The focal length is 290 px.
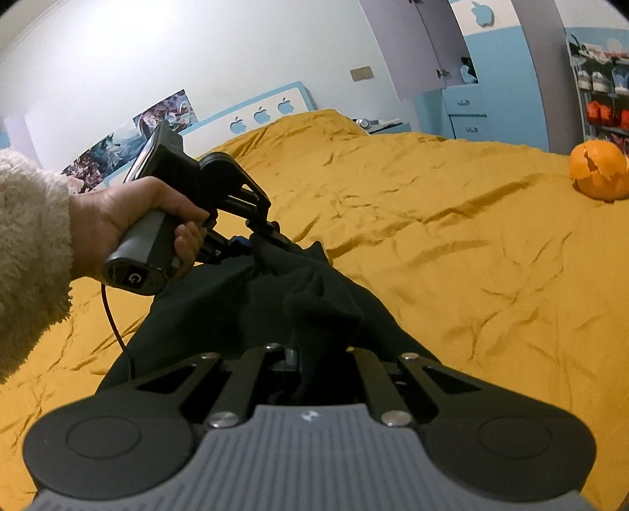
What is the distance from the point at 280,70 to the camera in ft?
5.478

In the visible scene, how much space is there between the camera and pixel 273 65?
1.644 meters

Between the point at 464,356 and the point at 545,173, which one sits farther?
the point at 545,173

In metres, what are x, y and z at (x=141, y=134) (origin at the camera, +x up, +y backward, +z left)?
(0.883, -1.634, 1.183)

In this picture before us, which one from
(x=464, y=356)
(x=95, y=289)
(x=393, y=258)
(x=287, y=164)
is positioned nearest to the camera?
(x=464, y=356)

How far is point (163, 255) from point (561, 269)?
303 millimetres

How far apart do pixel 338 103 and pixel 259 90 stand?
554 mm

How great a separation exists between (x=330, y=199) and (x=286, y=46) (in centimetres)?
172.1

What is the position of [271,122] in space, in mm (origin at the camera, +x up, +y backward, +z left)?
(925, -1770, 273)

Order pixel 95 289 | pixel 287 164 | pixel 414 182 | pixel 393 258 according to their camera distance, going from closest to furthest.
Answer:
pixel 393 258 → pixel 414 182 → pixel 95 289 → pixel 287 164

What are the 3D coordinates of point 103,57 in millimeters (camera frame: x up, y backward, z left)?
(1473, -1294, 1498)

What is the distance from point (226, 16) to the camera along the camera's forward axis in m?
1.405

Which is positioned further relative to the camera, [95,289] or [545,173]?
[95,289]

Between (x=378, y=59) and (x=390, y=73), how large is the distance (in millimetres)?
476

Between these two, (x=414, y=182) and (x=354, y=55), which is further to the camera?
(x=354, y=55)

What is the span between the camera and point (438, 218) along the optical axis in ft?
1.048

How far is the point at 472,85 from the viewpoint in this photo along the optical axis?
1.259 metres

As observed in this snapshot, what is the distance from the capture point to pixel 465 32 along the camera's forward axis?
3.314ft

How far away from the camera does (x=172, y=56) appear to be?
1.457m

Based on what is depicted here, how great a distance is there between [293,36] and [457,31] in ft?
3.697

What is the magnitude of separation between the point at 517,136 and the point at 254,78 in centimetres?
163.8

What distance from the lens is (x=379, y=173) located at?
22.74 inches

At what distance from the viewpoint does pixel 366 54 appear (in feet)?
5.604
